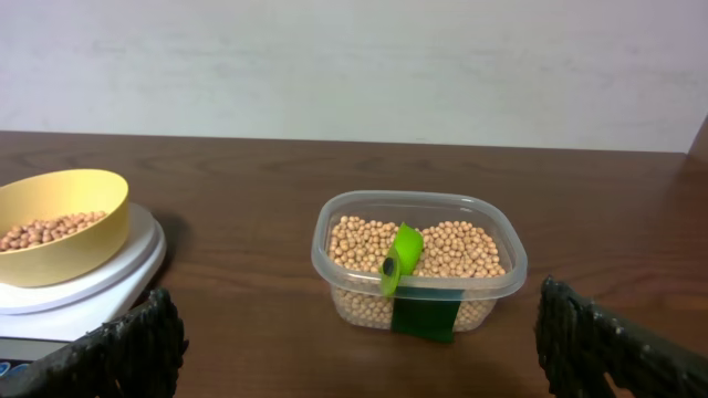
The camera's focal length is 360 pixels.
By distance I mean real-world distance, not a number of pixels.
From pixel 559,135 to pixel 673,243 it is 259 mm.
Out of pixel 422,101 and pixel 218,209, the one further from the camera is pixel 422,101.
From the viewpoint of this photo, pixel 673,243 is 410 mm away.
